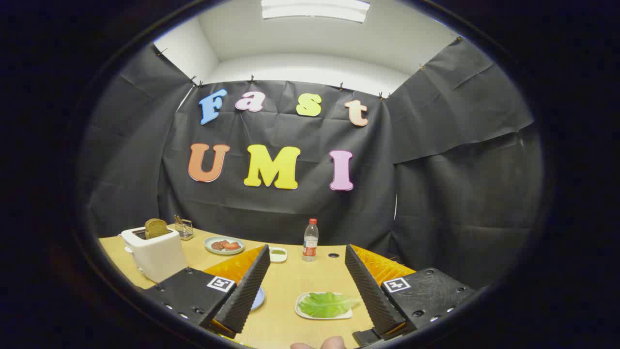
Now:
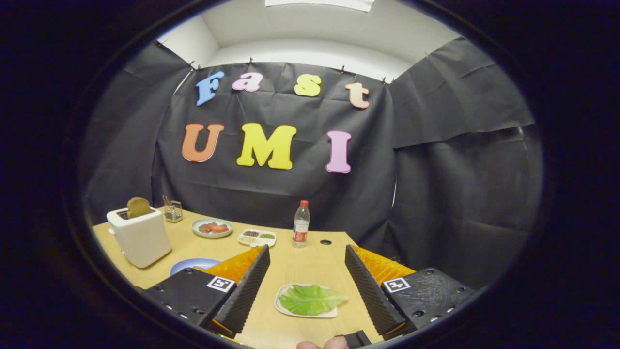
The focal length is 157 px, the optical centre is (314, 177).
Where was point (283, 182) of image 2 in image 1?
[289, 201]
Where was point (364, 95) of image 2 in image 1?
[363, 112]
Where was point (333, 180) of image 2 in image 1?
[337, 197]
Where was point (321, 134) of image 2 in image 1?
[324, 153]
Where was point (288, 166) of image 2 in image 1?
[294, 185]
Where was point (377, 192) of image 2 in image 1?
[379, 206]
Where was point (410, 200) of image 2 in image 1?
[411, 212]
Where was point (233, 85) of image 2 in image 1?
[236, 104]
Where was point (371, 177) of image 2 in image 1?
[373, 192]
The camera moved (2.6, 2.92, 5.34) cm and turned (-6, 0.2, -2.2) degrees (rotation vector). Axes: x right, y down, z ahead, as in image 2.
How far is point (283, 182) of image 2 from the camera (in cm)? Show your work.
Match in image 1: (289, 201)
Lens distortion: small
Corrected for the turn = (289, 201) rotated by (6, -0.2, 2.2) degrees = (288, 183)
Parallax in x = 288 - 283 = 5 px, too small to triangulate
Depth: about 91.7 cm
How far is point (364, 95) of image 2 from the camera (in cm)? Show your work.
Match in image 1: (363, 112)
Lens distortion: too large to triangulate
Depth: about 100.6 cm
